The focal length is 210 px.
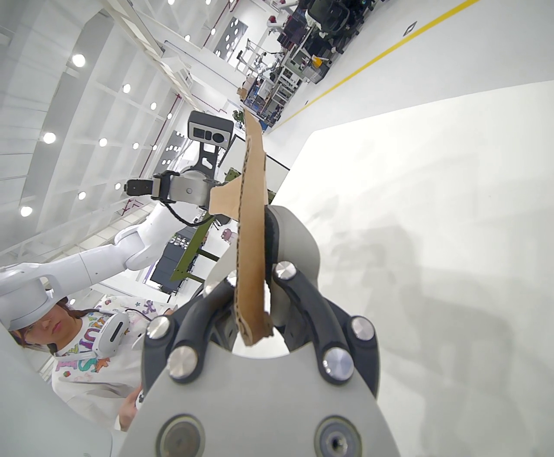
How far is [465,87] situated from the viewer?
91.6cm

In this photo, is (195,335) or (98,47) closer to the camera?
(195,335)

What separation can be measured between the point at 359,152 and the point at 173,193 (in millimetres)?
319

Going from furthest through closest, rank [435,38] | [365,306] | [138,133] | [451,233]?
[138,133], [435,38], [365,306], [451,233]

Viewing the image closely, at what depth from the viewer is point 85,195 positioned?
431.1 cm

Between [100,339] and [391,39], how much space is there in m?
2.682

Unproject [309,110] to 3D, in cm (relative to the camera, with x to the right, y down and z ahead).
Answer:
(42.9, -126.7, 253.7)

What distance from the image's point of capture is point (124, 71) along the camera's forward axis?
373.7cm

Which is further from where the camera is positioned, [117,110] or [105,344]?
[117,110]

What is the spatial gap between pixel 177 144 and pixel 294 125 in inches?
155.81

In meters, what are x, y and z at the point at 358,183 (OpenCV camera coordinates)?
(0.135, -0.049, 0.330)

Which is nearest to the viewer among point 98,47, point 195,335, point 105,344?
point 195,335

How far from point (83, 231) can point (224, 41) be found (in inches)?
218.65

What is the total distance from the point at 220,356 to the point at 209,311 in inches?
0.62

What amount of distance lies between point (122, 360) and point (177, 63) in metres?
4.417

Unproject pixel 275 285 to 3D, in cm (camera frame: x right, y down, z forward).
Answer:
(0.0, 3.1, 8.7)

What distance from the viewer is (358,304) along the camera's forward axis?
228 mm

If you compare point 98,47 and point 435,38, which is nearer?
point 435,38

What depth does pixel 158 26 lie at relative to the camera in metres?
3.277

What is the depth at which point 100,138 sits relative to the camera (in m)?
4.066

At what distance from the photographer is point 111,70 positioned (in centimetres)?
349.5

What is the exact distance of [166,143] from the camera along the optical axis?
544.1 centimetres

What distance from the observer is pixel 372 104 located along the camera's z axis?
1.437 meters
